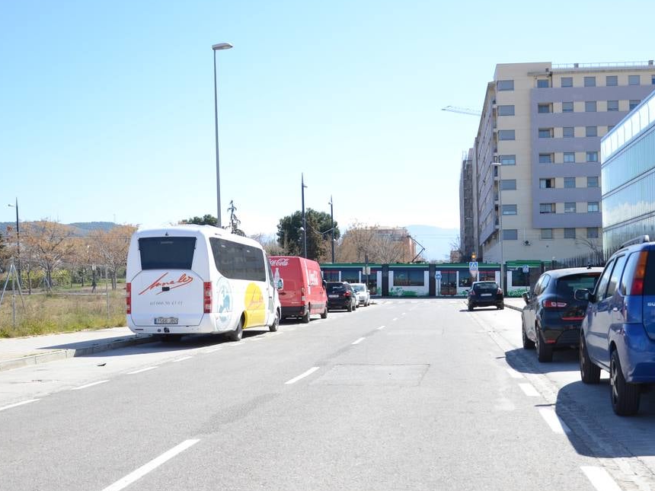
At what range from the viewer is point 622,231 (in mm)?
57690

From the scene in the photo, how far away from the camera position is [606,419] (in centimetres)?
839

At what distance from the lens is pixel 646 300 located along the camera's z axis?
322 inches

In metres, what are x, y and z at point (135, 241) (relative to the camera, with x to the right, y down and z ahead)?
(-4.53, -0.07, 20.39)

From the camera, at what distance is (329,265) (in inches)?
2582

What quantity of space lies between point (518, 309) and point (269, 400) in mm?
33767

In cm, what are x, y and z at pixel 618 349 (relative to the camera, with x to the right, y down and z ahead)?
(299, 106, 840)

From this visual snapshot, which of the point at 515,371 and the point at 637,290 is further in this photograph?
the point at 515,371

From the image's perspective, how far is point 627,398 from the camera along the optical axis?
27.4 feet

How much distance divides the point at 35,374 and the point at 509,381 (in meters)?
8.13

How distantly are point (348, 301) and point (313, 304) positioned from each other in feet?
37.3

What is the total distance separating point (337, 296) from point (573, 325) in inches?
1256

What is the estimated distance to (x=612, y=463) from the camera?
6.36 meters

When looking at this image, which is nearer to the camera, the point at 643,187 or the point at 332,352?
the point at 332,352

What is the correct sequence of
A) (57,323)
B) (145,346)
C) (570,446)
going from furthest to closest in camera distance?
1. (57,323)
2. (145,346)
3. (570,446)

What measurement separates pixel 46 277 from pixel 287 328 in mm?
31357

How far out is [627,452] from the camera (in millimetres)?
6745

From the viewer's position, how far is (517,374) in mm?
12849

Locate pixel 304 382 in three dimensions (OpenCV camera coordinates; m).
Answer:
(-0.34, 2.00, 12.24)

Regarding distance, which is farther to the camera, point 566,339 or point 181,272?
point 181,272

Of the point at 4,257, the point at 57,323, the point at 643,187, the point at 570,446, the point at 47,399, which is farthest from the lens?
the point at 4,257

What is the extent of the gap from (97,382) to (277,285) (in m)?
14.5

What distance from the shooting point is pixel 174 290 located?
2027 cm
